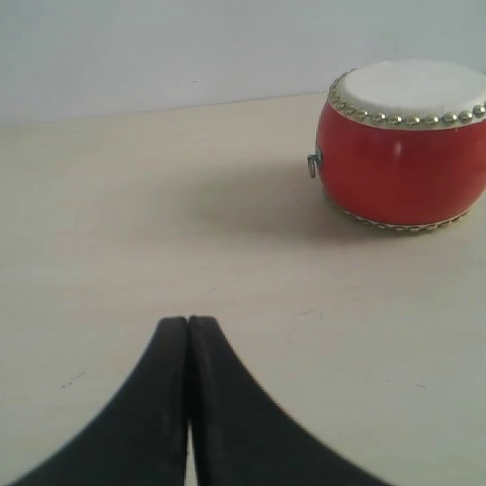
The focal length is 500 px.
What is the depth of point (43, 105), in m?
0.681
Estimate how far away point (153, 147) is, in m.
0.588
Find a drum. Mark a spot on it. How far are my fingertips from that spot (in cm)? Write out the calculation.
Where the fingertips would meet: pixel (189, 353), depth ≈ 12.0 cm
Drum: pixel (410, 129), depth ≈ 34.9 cm
Forward = object depth − fingertip depth = 34.9 − 12.0 = 22.9 cm
Right of the fingertips ≈ 15.7 cm
Down from the fingertips ≈ -9.5 cm
Distance = √(forward² + right² + down²) = √(22.9² + 15.7² + (-9.5)²) = 29.3 cm
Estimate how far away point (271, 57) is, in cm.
63.3
